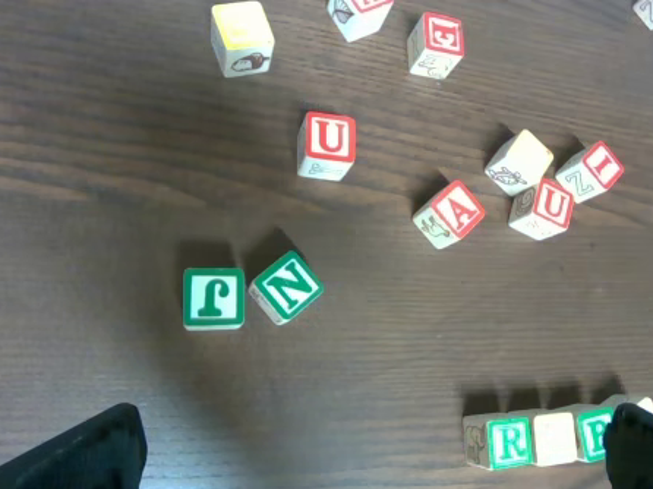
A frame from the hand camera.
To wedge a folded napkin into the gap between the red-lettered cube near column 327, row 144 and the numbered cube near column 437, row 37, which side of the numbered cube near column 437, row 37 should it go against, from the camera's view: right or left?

left

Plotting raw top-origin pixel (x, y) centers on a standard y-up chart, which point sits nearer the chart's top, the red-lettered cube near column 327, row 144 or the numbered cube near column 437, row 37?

the red-lettered cube

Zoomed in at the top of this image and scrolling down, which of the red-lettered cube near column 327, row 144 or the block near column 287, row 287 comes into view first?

the red-lettered cube

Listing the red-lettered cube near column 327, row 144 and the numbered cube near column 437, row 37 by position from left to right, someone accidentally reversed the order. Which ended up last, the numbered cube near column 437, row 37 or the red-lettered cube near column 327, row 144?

the red-lettered cube

